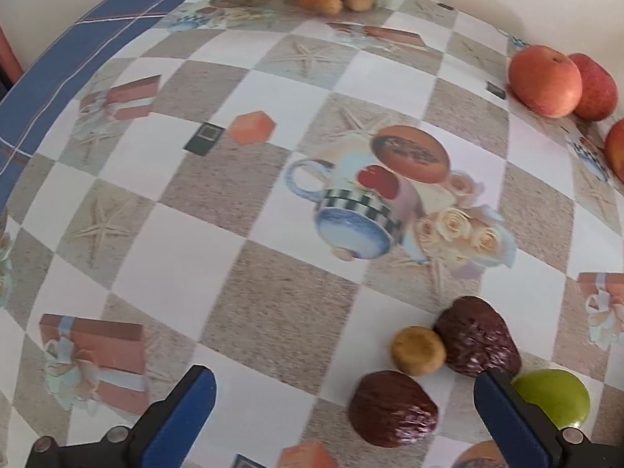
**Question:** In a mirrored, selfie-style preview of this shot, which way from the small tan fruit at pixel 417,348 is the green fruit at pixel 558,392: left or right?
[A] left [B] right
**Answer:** A

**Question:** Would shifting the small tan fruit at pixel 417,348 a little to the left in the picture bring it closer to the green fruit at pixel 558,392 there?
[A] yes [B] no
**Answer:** B

